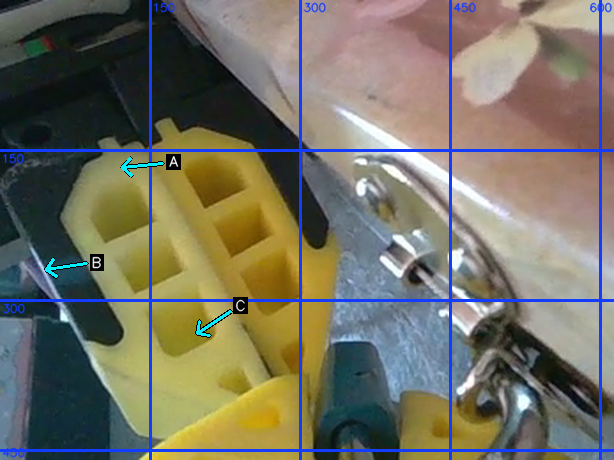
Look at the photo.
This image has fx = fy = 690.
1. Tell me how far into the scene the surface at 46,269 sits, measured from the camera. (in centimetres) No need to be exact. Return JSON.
{"estimate_cm": 12}
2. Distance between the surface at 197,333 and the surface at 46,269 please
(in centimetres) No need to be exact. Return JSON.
{"estimate_cm": 3}
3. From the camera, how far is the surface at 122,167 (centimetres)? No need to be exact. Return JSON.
{"estimate_cm": 13}
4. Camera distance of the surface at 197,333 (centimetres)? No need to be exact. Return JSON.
{"estimate_cm": 13}
